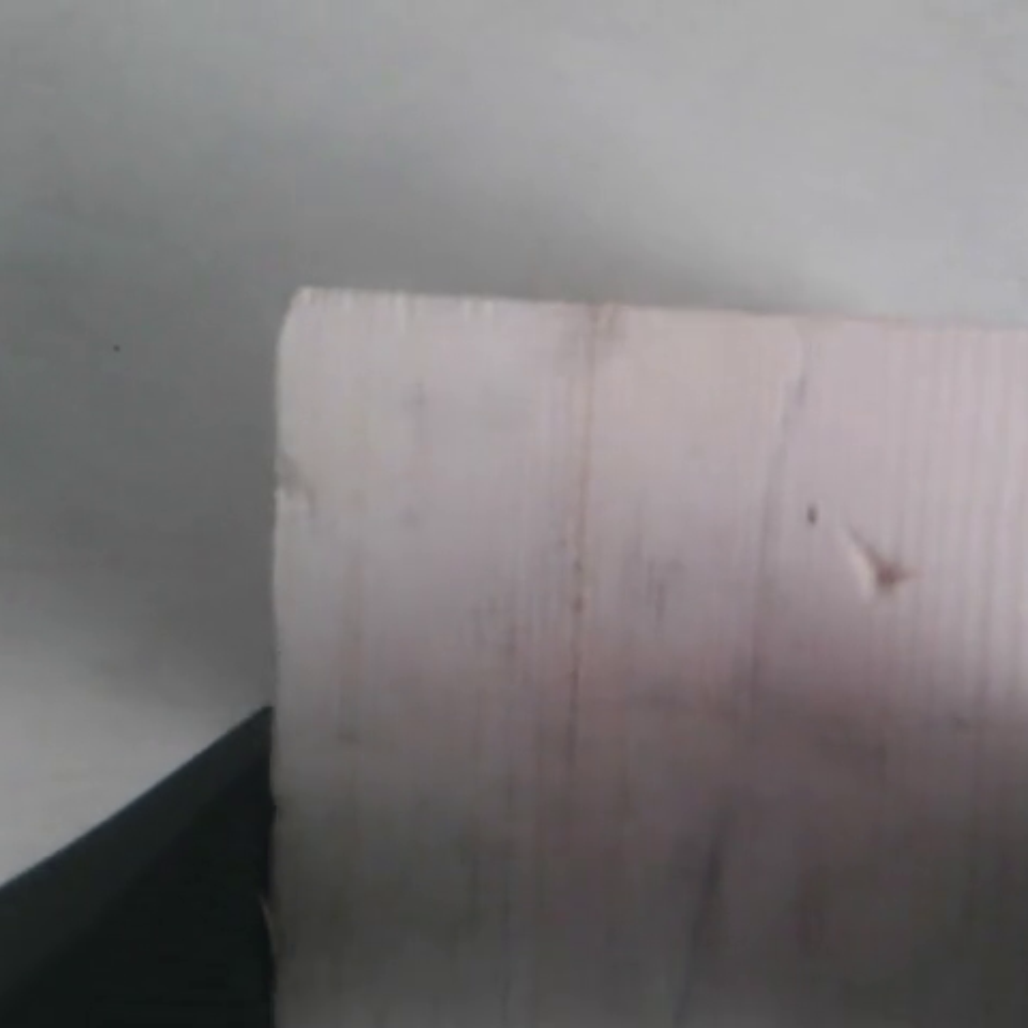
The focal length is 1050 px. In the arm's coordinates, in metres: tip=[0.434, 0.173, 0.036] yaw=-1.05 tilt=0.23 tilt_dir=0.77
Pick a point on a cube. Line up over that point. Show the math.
Cube: pixel (705, 667)
Spot straight below the gripper: (683, 770)
Gap right in the image ≈ 0.002 m
Gap up in the image ≈ 0.020 m
Image right, in the arm's axes = (cos(yaw), sin(yaw)) = (cos(-1.05), sin(-1.05)) = (0.498, -0.867)
Image up, in the arm's axes = (-sin(yaw), cos(yaw)) = (0.867, 0.498)
Move = gap right × image right + gap up × image up = 0.002 × (0.498, -0.867) + 0.020 × (0.867, 0.498) = (0.018, 0.008) m
New position = tip + move = (0.434, 0.173) + (0.018, 0.008) = (0.452, 0.181) m
Length of the move = √(0.018² + 0.008²) = 0.01970 m
Lined up before moving (within 0.02 m)? 0.01970 < 0.02, so yes
